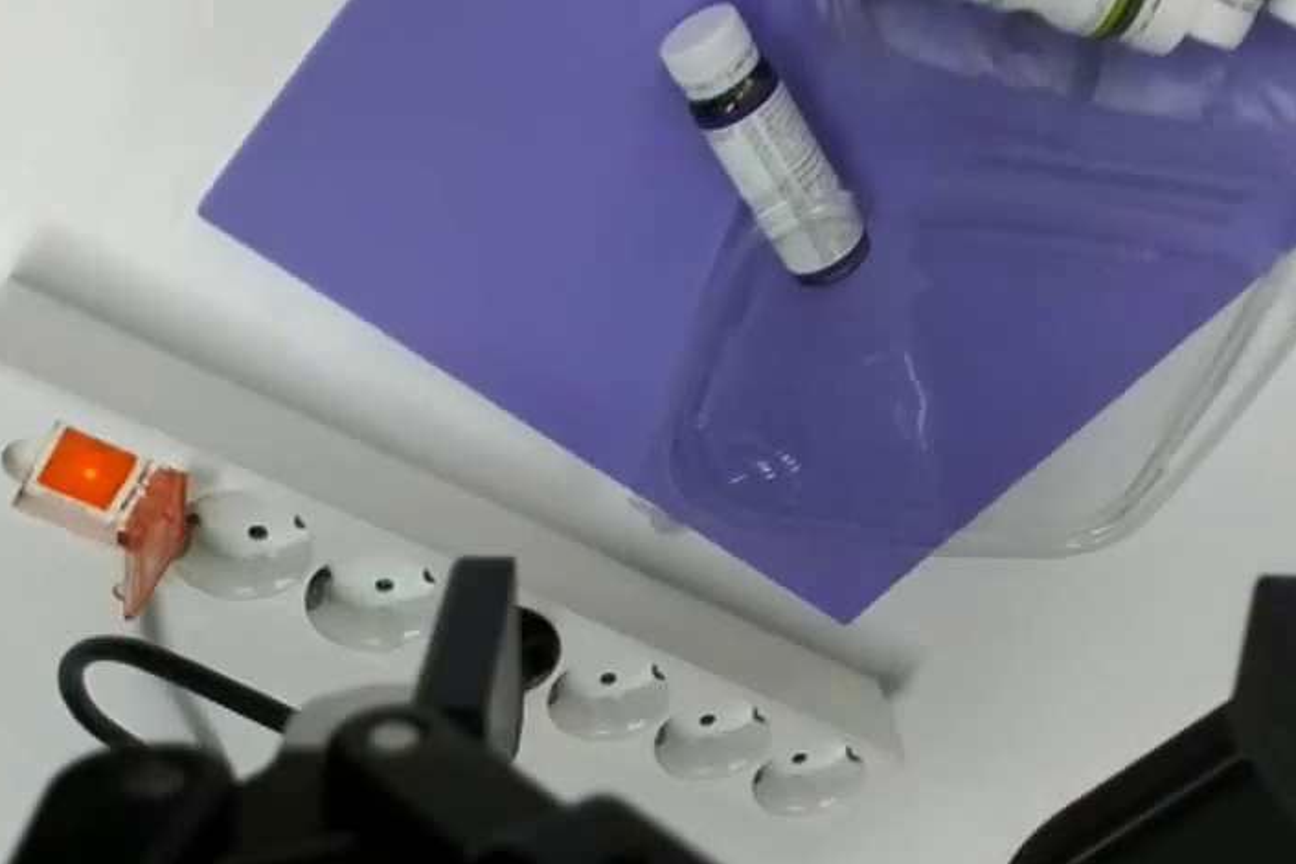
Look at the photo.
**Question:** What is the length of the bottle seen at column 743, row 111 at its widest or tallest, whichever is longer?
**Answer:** 82 millimeters

